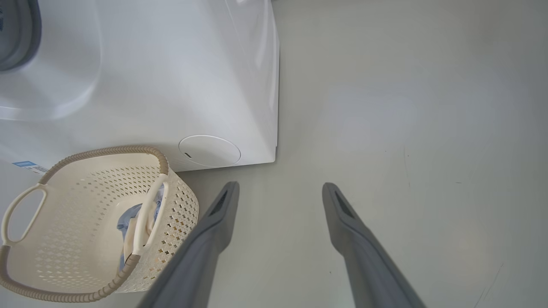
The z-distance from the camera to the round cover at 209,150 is 362 mm.
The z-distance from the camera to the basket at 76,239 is 392 mm.
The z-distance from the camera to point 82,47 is 216 mm.
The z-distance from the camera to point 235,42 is 230 mm.
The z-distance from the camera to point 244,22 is 271 mm.
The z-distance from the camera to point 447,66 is 438 mm.
